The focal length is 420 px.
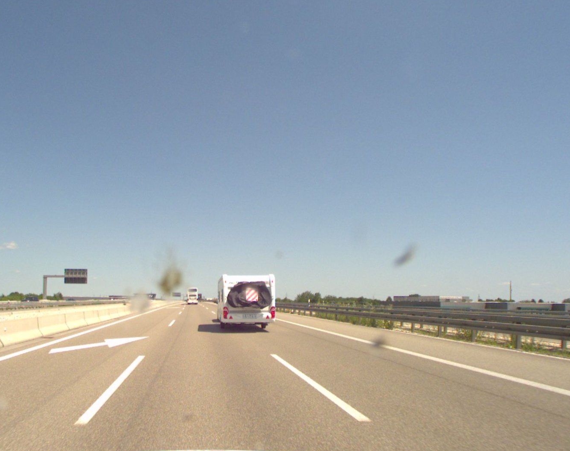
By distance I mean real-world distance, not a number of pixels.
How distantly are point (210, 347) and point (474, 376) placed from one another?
6.88 metres

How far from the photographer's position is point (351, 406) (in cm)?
580

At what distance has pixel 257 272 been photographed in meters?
17.2

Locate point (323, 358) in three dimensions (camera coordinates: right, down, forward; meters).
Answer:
(0.91, 3.26, 10.41)

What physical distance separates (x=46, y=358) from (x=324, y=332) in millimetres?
11965

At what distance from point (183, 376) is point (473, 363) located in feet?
21.6

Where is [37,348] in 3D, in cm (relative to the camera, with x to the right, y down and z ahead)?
(-767, 368, 1131)

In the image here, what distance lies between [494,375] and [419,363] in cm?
164

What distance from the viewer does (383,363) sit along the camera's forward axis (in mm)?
9753

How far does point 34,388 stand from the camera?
5962mm

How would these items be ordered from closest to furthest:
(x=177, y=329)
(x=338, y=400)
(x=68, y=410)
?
(x=68, y=410), (x=338, y=400), (x=177, y=329)

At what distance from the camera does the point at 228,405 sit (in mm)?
5521

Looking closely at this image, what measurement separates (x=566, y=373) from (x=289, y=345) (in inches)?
253

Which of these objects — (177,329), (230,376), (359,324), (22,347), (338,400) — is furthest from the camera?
(359,324)

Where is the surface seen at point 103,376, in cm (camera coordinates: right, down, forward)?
(-349, 286, 722)

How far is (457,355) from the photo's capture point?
11.4 metres

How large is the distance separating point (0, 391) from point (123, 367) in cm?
280

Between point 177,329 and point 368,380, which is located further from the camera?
point 177,329

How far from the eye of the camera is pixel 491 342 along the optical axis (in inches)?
619

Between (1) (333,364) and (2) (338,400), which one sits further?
(1) (333,364)

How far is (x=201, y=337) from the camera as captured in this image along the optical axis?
15080 millimetres

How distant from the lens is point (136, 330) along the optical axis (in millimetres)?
17972

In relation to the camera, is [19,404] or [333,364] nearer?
[19,404]
